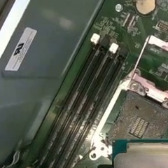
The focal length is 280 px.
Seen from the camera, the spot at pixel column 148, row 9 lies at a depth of twenty-seven centimetres.
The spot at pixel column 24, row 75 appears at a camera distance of twenty-one centimetres.
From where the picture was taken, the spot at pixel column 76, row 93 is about twenty-nine centimetres away.
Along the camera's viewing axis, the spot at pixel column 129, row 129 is twenty-eight centimetres out.
